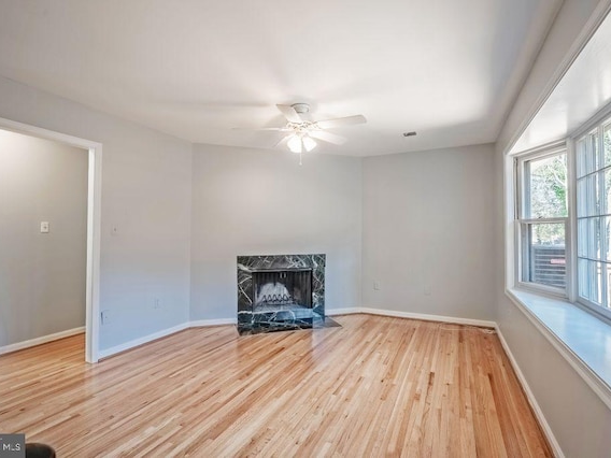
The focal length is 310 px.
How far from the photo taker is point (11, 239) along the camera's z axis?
3.24 meters

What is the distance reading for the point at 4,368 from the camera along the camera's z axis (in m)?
2.82

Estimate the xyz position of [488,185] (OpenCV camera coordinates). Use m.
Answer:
(2.40, -0.57, 4.21)

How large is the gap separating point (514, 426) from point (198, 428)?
80.8 inches

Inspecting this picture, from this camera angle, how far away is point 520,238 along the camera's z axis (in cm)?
335

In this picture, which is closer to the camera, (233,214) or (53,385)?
(53,385)

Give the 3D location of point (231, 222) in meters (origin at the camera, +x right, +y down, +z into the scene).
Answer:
(-1.03, -0.10, 4.34)

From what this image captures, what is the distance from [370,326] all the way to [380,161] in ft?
7.94

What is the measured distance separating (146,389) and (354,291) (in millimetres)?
3169

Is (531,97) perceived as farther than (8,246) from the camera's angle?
No

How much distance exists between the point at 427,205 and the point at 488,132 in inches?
47.0

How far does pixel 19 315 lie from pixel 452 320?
522 cm

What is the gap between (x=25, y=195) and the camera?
3.34 metres

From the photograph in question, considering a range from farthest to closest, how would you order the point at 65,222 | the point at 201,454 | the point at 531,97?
1. the point at 65,222
2. the point at 531,97
3. the point at 201,454

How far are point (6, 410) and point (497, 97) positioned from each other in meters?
4.51

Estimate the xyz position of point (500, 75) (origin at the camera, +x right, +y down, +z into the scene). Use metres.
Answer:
(1.46, -1.15, 2.41)

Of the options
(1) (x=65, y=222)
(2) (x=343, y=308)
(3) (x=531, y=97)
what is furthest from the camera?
(2) (x=343, y=308)

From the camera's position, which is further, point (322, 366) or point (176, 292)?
point (176, 292)

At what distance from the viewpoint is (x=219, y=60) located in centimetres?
215

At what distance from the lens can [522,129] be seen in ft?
8.41

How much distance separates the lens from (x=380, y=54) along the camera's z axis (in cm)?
210

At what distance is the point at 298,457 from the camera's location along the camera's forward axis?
1769 mm

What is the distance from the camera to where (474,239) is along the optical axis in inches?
169
